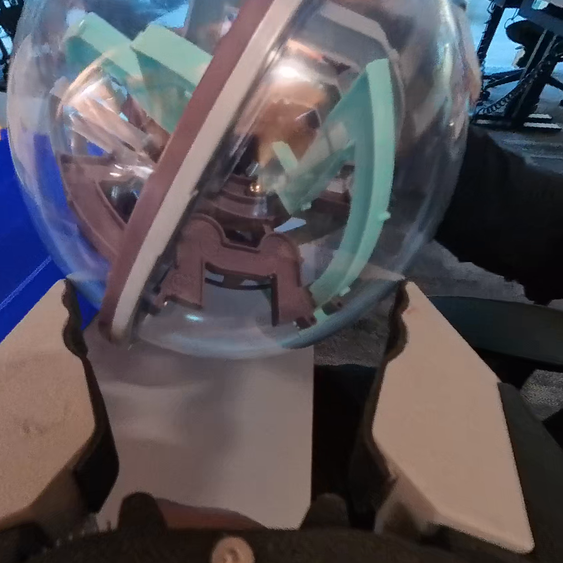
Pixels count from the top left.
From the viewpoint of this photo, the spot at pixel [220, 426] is 11.1 inches away.
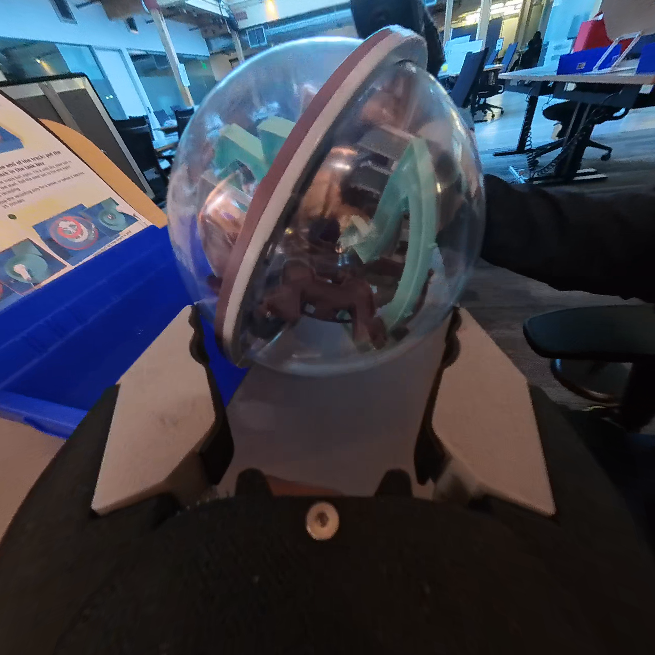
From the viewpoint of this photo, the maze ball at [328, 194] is 3.6 inches away.
